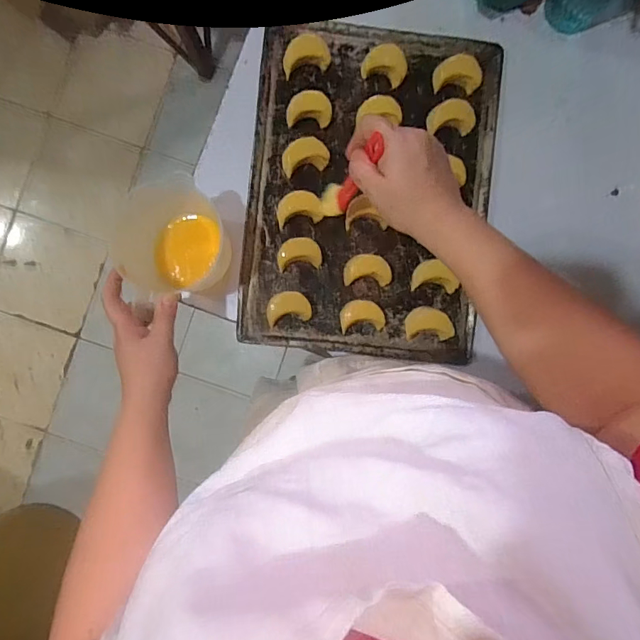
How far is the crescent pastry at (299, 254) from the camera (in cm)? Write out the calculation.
Edges: (277, 256), (322, 256)
Real size ~ 6.2 cm
Size in pixels = 322 - 277 = 45 px
Focal length ~ 450 px
Depth = focal length * real size / size in pixels = 450 * 6.2 / 45 = 62.0 cm
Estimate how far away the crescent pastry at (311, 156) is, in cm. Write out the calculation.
Edges: (281, 157), (330, 157)
Real size ~ 6.6 cm
Size in pixels = 330 - 281 = 49 px
Depth = focal length * real size / size in pixels = 450 * 6.6 / 49 = 60.6 cm
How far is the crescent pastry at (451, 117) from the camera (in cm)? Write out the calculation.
Edges: (426, 118), (476, 118)
Real size ~ 6.9 cm
Size in pixels = 476 - 426 = 50 px
Depth = focal length * real size / size in pixels = 450 * 6.9 / 50 = 62.1 cm
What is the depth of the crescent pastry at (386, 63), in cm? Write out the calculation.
Edges: (360, 67), (407, 67)
Real size ~ 6.5 cm
Size in pixels = 407 - 360 = 47 px
Depth = focal length * real size / size in pixels = 450 * 6.5 / 47 = 62.2 cm
